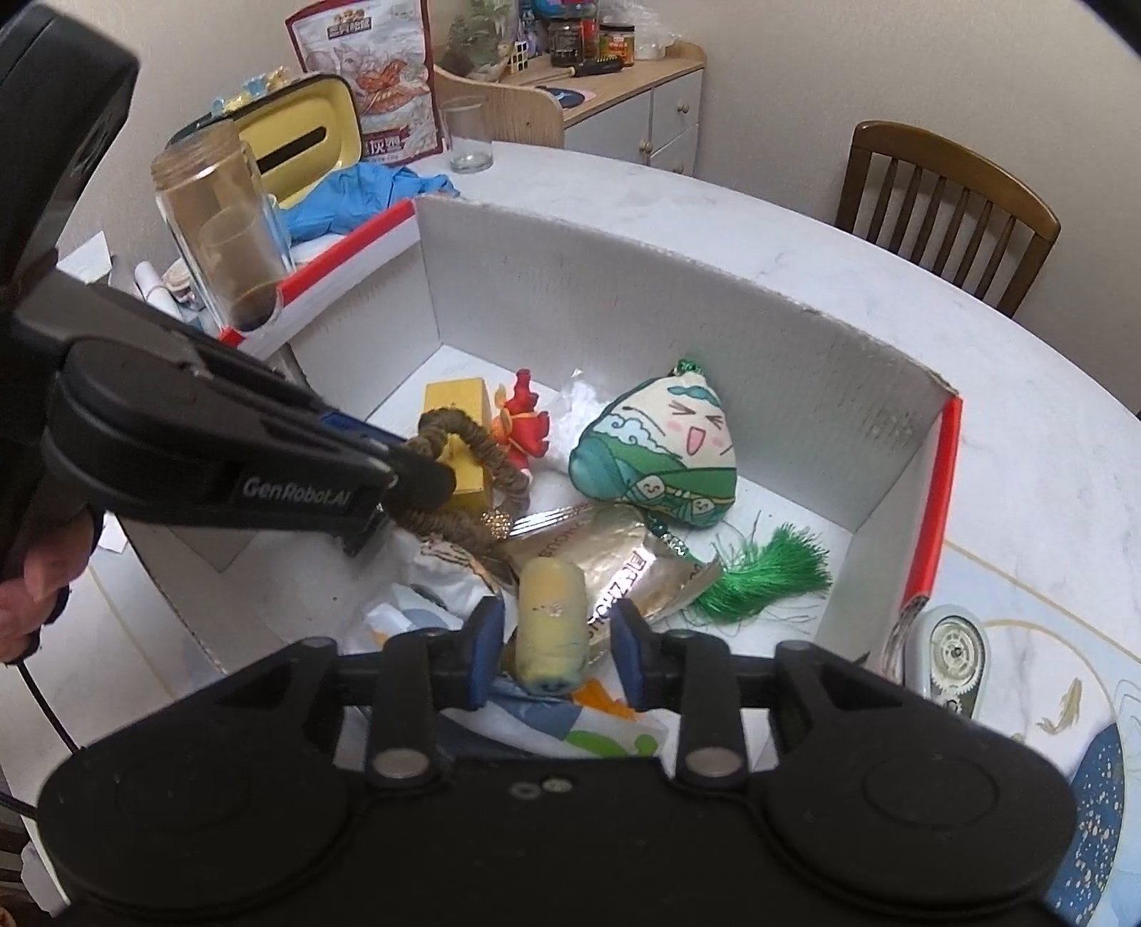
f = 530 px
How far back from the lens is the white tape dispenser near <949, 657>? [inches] 7.6 in
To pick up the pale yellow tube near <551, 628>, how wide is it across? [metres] 0.022 m
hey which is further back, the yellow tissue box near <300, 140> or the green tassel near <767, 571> The yellow tissue box
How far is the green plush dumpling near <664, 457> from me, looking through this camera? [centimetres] 21.2 cm
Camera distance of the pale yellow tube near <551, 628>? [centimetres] 15.5 cm
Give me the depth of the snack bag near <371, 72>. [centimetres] 41.6 cm
